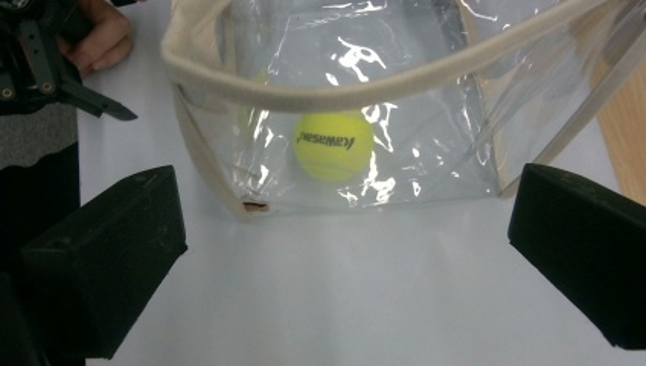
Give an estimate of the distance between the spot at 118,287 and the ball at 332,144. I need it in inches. 7.7 inches
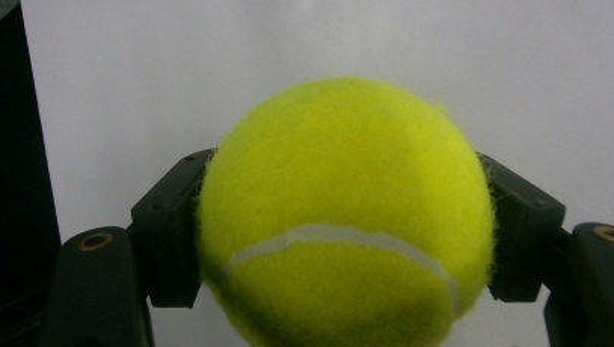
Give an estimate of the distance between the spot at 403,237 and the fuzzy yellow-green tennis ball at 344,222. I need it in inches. 0.4 inches
